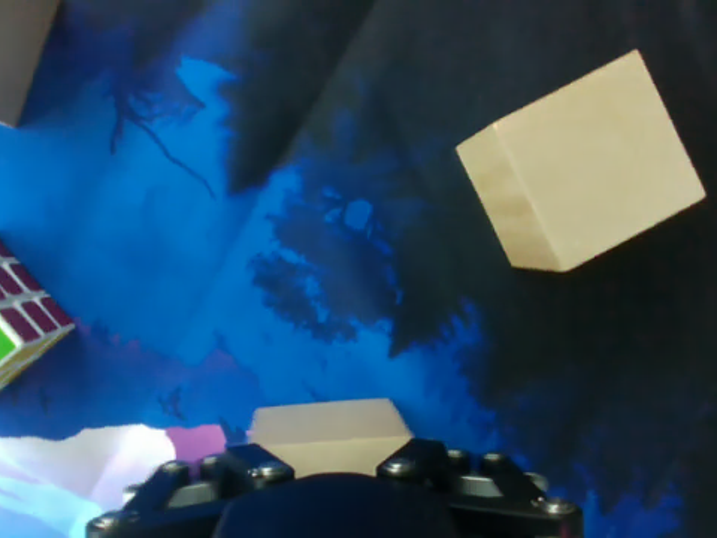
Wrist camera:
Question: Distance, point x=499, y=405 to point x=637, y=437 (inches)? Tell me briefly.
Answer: About 2.5 inches.

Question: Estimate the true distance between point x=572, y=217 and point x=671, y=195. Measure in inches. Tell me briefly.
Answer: Looks like 1.4 inches.

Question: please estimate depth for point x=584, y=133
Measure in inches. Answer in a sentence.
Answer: Point x=584, y=133 sits about 9.5 inches away.

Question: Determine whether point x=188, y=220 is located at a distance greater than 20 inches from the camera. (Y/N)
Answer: N

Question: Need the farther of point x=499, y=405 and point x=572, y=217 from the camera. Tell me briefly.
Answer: Looks like point x=499, y=405.

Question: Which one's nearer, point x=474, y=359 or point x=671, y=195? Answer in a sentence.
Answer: It looks like point x=671, y=195 is nearer.

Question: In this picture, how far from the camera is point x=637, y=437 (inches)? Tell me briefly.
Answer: Roughly 12.1 inches from the viewpoint.

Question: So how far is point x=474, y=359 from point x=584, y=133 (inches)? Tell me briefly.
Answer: Looks like 4.3 inches.

